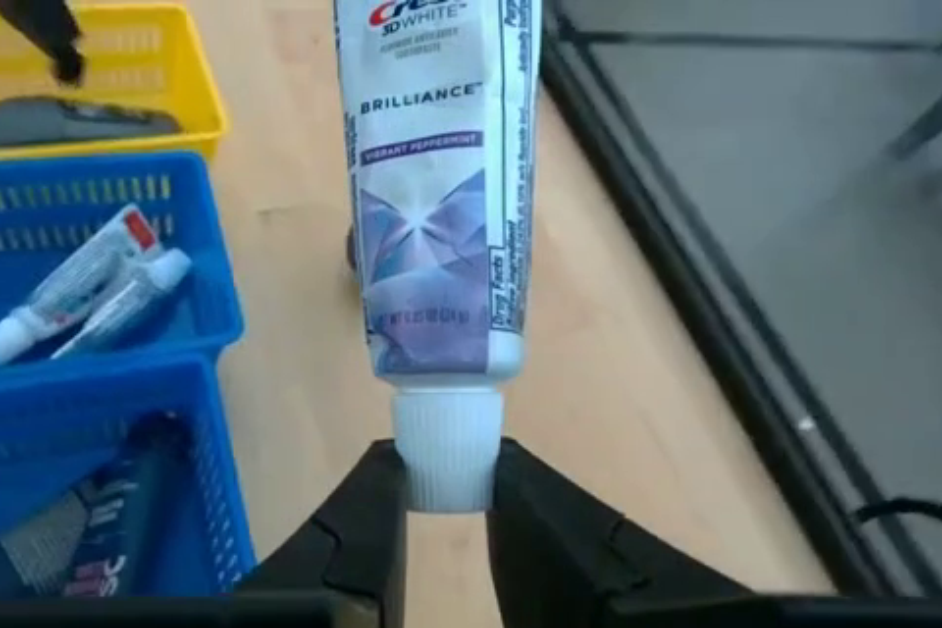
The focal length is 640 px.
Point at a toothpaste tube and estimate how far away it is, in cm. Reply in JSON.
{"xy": [438, 55], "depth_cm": 9.5}
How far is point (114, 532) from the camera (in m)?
0.24
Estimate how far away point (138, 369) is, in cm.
25.7
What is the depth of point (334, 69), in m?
0.46
